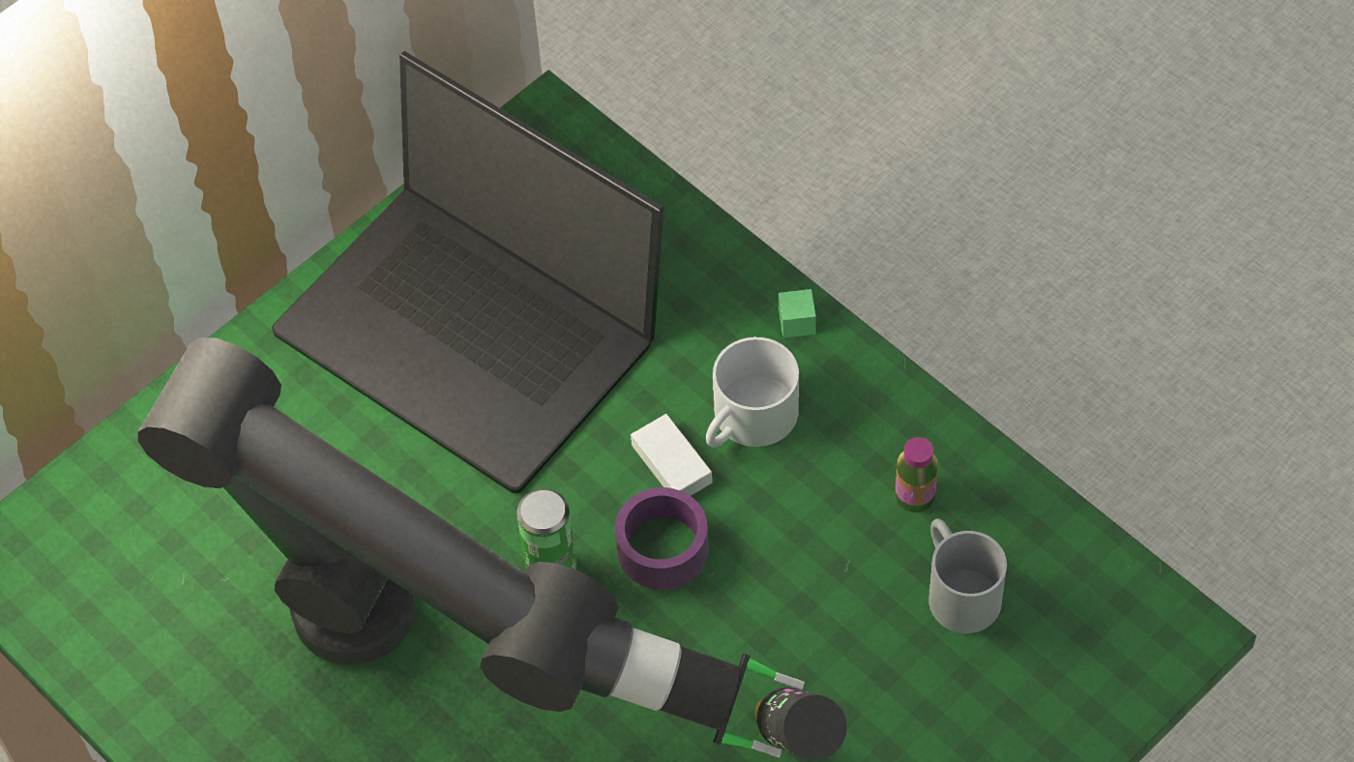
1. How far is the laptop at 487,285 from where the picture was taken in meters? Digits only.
3.16
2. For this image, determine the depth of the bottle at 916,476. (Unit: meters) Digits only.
2.94
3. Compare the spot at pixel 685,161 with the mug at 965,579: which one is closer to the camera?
mug at 965,579
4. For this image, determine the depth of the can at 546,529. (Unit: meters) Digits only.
2.85
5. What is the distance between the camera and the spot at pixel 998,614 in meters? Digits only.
2.93
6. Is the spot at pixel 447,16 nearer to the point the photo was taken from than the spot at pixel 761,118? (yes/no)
Yes.
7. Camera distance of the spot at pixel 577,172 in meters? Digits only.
2.99
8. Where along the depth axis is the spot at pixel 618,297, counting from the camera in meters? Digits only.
3.09
